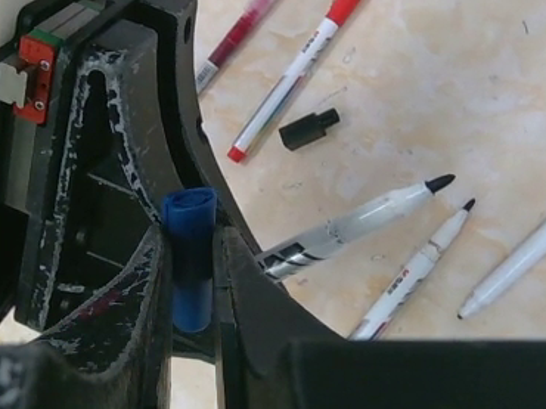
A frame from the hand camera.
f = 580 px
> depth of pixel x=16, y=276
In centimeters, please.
roughly 16.1 cm
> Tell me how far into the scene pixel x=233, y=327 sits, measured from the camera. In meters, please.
roughly 0.088 m
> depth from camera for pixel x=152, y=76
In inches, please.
roughly 5.4 in
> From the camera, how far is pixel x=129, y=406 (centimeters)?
roughly 6.3 cm
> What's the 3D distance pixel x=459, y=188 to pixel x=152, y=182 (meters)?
roughly 0.198 m
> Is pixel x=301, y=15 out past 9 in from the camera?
yep
